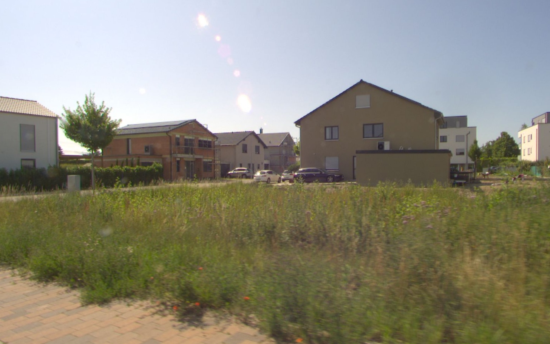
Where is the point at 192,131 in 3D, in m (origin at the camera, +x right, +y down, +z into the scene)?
(-10.79, -5.09, 49.40)

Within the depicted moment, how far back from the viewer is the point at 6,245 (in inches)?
265

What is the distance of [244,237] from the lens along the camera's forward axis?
23.0 feet

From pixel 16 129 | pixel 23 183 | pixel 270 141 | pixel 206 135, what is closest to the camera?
pixel 23 183

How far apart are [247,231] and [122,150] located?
46.7 meters

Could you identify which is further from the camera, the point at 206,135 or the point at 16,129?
the point at 206,135

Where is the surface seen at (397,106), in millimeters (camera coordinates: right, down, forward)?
(11179, -5782, 33398)

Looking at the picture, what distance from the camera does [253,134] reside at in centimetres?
6467

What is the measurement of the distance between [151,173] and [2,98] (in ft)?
44.6

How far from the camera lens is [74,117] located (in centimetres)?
2316

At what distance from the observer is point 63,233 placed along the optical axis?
7.05 m

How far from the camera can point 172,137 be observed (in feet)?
152

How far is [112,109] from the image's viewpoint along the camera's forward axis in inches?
970

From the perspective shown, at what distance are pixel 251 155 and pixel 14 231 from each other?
4811 centimetres

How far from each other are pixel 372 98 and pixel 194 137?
83.9 ft

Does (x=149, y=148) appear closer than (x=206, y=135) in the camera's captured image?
Yes

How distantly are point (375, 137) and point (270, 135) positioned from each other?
4689 cm

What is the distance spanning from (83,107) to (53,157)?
39.5 ft

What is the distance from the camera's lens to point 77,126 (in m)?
23.3

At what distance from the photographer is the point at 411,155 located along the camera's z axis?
27.5m

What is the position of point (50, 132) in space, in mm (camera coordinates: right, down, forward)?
(-19035, -3226, 32547)

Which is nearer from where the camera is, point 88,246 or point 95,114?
point 88,246

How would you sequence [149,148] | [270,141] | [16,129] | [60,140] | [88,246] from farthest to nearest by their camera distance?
[270,141]
[149,148]
[60,140]
[16,129]
[88,246]
